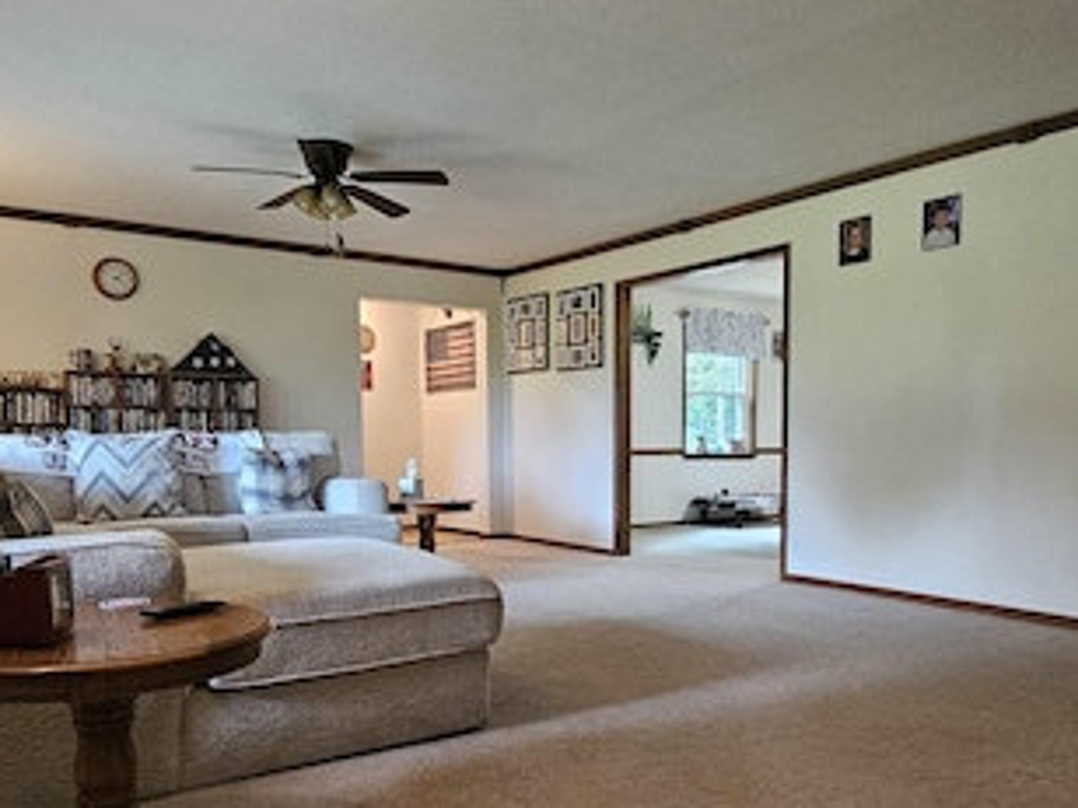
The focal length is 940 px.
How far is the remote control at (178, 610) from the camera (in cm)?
182.9
